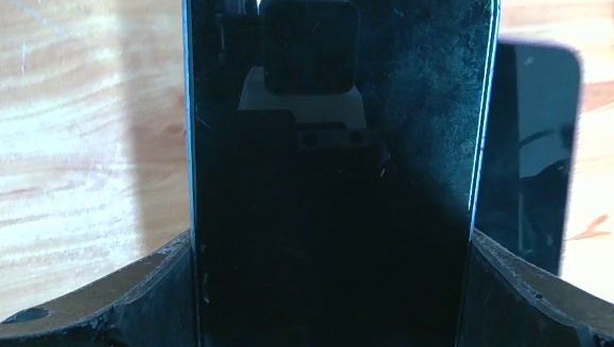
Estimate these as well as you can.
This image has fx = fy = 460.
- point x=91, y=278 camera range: 168 mm
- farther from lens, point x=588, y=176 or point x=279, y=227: point x=588, y=176
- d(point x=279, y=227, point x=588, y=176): 171 mm
